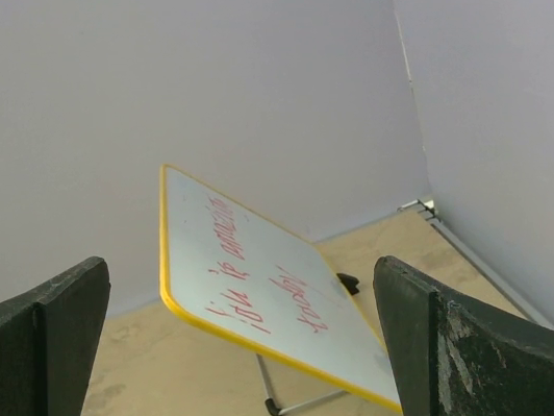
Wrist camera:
Which has the larger distance to the camera, the surface at column 190, row 278 or the surface at column 427, row 113? the surface at column 427, row 113
Which has the larger distance to the camera, the surface at column 431, row 335 or the surface at column 4, row 60? the surface at column 4, row 60
Which has the larger distance to the camera, the surface at column 356, row 292 or the surface at column 334, row 164? the surface at column 334, row 164
Could you estimate how far the surface at column 442, row 307 is from the camera? 103 millimetres
What distance is there between the surface at column 427, row 113 and the surface at column 356, row 292? 285 millimetres
The surface at column 4, row 60 from the surface at column 190, row 278, distance? 502 millimetres
